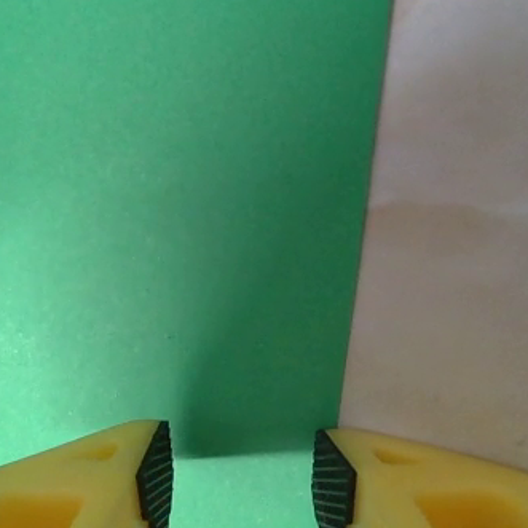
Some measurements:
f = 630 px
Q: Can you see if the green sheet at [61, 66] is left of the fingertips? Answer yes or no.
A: Yes.
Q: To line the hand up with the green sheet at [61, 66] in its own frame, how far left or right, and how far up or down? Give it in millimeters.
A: left 27, up 53
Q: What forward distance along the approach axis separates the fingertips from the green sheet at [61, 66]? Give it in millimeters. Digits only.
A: 19
